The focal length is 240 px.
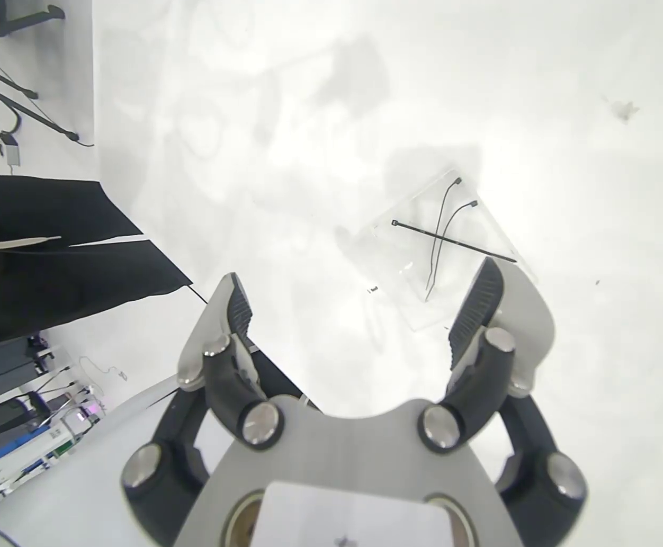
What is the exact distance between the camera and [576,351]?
0.17 meters

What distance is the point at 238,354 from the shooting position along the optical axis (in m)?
0.09

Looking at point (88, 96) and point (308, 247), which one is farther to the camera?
point (88, 96)

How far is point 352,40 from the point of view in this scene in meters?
0.17

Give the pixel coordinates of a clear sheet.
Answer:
[395, 271]

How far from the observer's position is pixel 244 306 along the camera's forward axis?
0.11 metres

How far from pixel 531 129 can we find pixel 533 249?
0.08 meters

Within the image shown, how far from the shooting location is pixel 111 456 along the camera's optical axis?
30.1 centimetres

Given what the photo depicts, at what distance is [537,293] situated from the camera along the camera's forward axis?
75 mm

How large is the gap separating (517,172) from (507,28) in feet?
0.28

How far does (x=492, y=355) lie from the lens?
6.5 cm

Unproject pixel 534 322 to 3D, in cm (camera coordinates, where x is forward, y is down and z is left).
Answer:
(7.1, 1.6, -6.5)

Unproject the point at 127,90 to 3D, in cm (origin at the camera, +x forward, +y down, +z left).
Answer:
(30.3, -22.9, 25.1)

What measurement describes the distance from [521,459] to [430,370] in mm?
189

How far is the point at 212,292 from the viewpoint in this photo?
370mm

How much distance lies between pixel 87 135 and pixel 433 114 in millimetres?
2442

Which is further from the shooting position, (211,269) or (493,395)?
(211,269)

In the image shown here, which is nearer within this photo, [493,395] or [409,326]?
[493,395]
